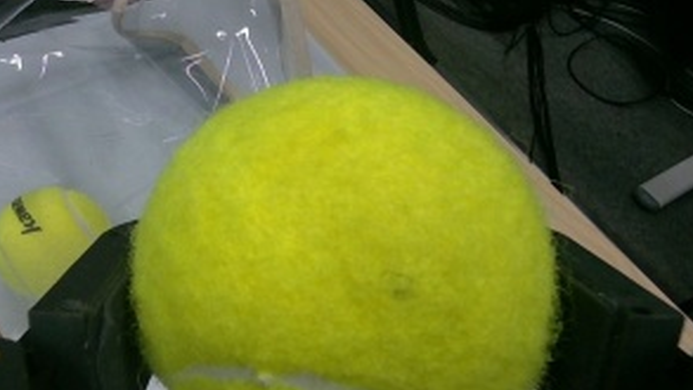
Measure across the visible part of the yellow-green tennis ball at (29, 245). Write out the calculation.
True size ≈ 6.1 cm
Edge pixels: (1, 275), (79, 193)
Size in the image = sqrt((79 - 1)^2 + (275 - 193)^2) = 113 px
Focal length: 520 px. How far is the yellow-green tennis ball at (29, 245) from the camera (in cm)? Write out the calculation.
Distance from the camera = focal length * true size / size in the image = 520 * 6.1 / 113 = 28.1 cm
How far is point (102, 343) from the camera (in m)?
0.07
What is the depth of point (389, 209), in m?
0.06
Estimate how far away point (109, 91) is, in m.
0.42
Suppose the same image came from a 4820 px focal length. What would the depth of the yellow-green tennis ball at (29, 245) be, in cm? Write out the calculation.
Distance from the camera = focal length * true size / size in the image = 4820 * 6.1 / 113 = 260.2 cm
